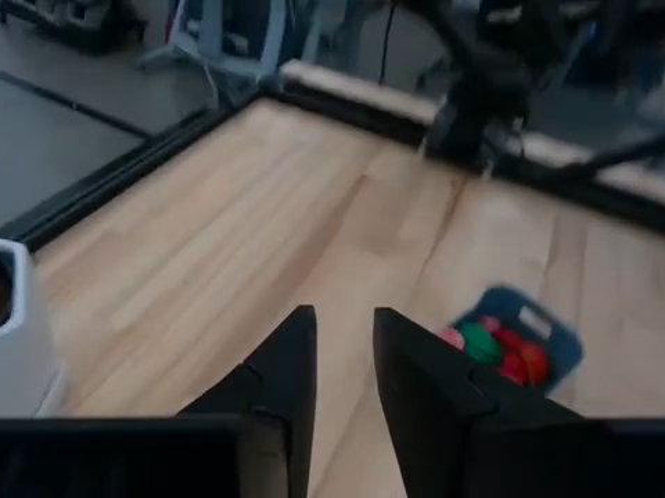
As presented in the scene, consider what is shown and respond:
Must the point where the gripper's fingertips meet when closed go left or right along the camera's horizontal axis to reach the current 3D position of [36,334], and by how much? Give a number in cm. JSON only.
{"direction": "left", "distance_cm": 21.2}

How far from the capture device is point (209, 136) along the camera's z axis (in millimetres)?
703

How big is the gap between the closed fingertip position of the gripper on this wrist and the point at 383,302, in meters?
0.403

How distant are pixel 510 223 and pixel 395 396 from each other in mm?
613

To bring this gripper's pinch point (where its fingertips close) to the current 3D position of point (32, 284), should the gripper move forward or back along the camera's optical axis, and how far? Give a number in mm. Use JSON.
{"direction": "forward", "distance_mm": 197}

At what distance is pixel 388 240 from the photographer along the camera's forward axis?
1.925 feet

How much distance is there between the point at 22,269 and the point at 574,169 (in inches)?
27.79

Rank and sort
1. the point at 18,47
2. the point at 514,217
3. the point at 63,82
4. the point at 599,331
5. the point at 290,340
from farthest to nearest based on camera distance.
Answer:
1. the point at 18,47
2. the point at 63,82
3. the point at 514,217
4. the point at 599,331
5. the point at 290,340

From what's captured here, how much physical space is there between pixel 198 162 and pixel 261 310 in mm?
288

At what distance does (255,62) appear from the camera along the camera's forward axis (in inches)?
67.17

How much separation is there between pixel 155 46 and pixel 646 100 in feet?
10.064

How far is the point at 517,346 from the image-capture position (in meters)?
0.442

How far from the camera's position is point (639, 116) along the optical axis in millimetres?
2614

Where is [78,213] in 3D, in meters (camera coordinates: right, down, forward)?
(-0.307, -0.043, 0.521)

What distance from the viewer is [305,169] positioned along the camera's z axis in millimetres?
676

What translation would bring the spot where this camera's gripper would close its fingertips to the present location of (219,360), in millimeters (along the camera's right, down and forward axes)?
(-111, 87, 313)

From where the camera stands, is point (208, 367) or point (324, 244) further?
point (324, 244)

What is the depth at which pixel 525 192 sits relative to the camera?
714mm

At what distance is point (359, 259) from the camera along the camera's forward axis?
55.2 cm

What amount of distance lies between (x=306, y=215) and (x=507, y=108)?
14.21 inches

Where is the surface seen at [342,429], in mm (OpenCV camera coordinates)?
(9, 159, 393)

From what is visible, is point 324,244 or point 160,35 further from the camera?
point 160,35

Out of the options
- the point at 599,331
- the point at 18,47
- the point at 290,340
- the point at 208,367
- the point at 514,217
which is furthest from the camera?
the point at 18,47

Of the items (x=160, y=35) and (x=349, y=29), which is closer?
(x=349, y=29)

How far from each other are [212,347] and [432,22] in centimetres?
57.1

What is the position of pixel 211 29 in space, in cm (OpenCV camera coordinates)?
(-46.0, -83.3, 167.4)

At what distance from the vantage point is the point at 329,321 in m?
0.476
